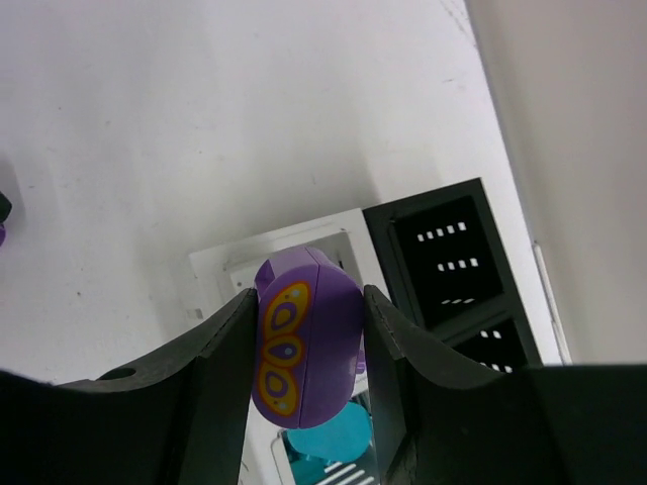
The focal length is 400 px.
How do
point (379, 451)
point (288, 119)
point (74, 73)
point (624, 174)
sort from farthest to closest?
point (624, 174), point (288, 119), point (74, 73), point (379, 451)

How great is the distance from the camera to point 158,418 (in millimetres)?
61

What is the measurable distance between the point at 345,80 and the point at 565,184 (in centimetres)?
29.3

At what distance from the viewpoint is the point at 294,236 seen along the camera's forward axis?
22.9cm

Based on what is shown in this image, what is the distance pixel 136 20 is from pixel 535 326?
1.715 feet

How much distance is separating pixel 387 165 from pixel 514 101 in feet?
0.741

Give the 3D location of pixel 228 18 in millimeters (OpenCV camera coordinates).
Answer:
(-92, -216, 376)

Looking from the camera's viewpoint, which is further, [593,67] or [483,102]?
[483,102]

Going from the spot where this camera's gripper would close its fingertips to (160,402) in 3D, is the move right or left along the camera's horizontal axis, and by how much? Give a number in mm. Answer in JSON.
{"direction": "left", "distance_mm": 21}

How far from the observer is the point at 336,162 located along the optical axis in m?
0.398

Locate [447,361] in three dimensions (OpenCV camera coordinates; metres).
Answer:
(0.024, 0.023, 0.079)

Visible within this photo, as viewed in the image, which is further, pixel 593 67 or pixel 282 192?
pixel 593 67

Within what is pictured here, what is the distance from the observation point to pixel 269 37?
390 mm

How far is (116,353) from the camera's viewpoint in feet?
0.969

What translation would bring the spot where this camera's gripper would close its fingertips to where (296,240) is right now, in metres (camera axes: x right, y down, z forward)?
(-0.011, -0.022, 0.080)

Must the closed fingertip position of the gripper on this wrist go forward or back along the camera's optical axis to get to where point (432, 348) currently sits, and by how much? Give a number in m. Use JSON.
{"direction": "back", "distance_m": 0.061}

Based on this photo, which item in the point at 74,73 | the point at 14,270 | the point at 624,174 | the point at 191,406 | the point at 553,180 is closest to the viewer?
the point at 191,406

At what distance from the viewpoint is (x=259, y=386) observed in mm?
138

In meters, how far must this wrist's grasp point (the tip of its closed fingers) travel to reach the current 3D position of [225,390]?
0.056

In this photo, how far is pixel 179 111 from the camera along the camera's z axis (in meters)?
0.342

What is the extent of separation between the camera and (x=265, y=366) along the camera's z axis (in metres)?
0.137

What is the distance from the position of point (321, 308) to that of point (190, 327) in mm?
217

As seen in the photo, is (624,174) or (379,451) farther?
(624,174)

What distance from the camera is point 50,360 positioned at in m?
0.278

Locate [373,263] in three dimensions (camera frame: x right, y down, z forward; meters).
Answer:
(0.030, 0.011, 0.248)

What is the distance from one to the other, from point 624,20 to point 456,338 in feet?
1.241

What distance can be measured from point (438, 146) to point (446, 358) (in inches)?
16.27
